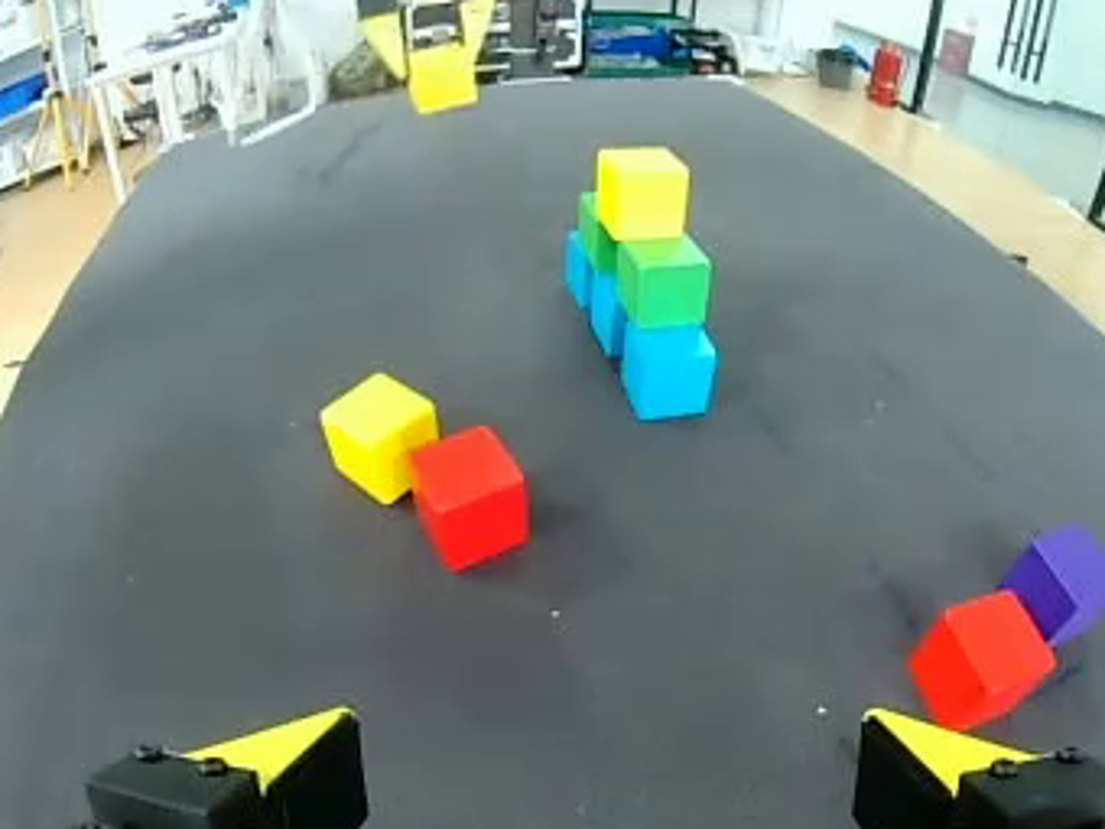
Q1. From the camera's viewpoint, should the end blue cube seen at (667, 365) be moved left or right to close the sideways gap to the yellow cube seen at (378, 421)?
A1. left

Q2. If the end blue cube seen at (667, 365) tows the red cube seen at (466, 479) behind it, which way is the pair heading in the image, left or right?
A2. right

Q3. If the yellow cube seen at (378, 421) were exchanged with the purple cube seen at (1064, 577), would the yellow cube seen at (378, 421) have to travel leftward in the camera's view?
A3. no

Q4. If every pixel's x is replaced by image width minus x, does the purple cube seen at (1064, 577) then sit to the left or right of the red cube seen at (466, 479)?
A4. left

